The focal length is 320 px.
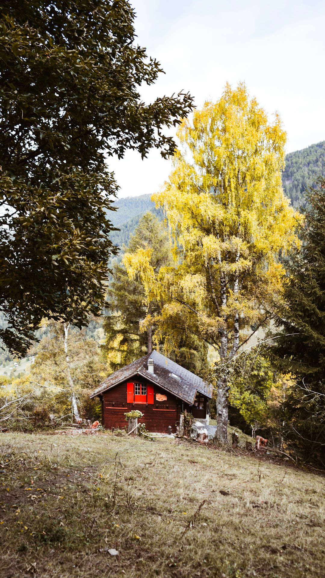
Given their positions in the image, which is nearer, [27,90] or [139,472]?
[27,90]

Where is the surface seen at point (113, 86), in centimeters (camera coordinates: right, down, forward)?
(-82, -336, 525)

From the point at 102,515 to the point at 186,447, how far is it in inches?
338

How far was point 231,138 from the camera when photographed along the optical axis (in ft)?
39.3

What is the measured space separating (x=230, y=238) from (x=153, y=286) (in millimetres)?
3617

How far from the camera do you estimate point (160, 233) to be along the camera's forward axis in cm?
2808

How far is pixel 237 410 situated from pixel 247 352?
77.3 ft

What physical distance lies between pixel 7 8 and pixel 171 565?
7762mm

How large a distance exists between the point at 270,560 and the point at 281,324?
8.52 metres

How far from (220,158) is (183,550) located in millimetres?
11852

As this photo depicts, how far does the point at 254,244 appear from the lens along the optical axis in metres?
12.1

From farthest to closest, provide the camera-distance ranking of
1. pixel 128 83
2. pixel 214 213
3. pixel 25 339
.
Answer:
pixel 214 213
pixel 25 339
pixel 128 83

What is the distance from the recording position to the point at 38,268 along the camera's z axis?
14.7 ft

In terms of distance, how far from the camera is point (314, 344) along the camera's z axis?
10750mm

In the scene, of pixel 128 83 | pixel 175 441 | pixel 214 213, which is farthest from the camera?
pixel 175 441

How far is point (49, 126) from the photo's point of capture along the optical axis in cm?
505

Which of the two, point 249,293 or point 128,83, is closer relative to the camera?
point 128,83

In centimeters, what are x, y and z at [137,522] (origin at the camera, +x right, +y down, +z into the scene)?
(-39, 354, 479)

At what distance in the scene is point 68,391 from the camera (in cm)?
2525

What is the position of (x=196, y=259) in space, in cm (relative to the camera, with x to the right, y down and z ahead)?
(135, -117, 1270)

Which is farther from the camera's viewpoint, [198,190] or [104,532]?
[198,190]

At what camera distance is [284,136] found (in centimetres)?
1227

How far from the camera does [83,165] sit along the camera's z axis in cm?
618
